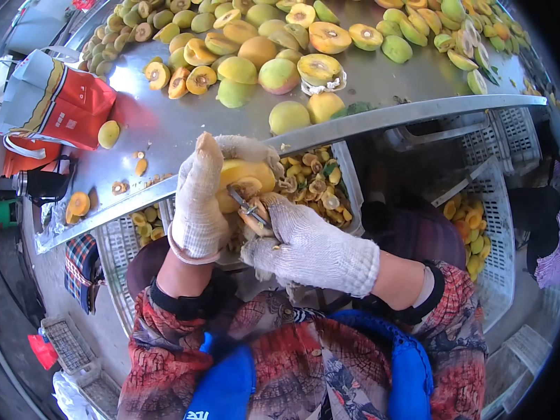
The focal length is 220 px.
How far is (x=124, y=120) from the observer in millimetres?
372

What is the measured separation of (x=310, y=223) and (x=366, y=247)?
5.5cm

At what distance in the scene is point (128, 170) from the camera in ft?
1.173

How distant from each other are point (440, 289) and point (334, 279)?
0.423 ft

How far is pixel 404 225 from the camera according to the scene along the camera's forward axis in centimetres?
33.2

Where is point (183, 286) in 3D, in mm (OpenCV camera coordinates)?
(-99, 81, 198)

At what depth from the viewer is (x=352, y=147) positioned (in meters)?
0.603

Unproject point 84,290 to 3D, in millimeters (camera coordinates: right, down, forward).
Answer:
(-800, 345, 561)

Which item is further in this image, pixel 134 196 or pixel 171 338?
pixel 134 196

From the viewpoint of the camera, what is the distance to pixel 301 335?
235mm

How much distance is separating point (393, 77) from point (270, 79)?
0.215m

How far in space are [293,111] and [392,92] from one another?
0.181m

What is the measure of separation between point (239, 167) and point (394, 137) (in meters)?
0.458

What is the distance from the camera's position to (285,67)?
0.265 m

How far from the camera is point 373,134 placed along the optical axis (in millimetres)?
589

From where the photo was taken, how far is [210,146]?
137 millimetres

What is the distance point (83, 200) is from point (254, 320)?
474mm

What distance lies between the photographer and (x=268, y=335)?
0.806ft

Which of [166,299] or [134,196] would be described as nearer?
[166,299]

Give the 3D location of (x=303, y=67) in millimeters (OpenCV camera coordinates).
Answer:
(41, -212, 269)
